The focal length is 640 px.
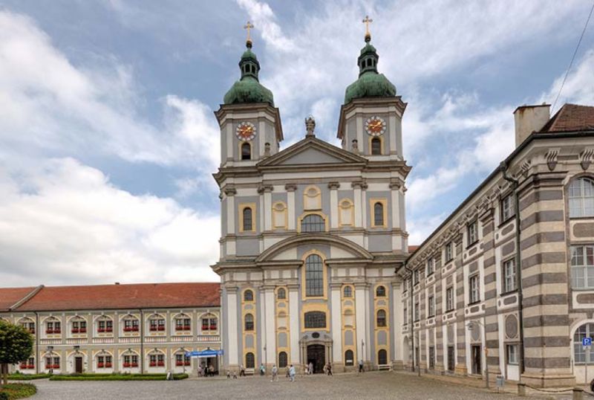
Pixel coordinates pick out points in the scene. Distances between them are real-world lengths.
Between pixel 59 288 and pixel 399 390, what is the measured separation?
52.0 metres

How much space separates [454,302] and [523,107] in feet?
43.9

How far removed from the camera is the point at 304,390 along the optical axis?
3544 centimetres

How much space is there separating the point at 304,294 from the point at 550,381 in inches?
1405

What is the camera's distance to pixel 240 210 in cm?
6200

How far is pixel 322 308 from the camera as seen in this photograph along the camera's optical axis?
58969 mm

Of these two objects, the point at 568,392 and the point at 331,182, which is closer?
the point at 568,392

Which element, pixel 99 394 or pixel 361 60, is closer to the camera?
pixel 99 394

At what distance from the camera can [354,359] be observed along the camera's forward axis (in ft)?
190

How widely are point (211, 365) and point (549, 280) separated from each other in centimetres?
4585

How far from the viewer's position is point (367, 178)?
6197 centimetres

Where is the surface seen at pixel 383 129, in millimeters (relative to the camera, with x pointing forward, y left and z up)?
(63156, -8567, 6949)

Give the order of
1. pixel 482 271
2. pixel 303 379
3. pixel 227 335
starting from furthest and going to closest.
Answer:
pixel 227 335
pixel 303 379
pixel 482 271

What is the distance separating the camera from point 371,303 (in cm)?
5966

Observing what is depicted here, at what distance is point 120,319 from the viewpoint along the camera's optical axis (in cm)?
6681

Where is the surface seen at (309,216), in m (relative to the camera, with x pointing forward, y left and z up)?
(61.19, -1.25, -1.60)

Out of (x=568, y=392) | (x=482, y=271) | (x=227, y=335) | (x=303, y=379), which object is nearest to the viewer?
(x=568, y=392)

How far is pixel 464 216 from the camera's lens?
36.0 metres

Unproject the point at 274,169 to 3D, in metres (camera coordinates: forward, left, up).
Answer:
(61.25, 2.18, 2.96)

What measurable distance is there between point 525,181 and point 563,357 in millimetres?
7244

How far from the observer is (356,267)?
59219mm

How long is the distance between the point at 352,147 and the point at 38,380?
119 ft

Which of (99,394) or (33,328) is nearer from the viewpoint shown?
(99,394)
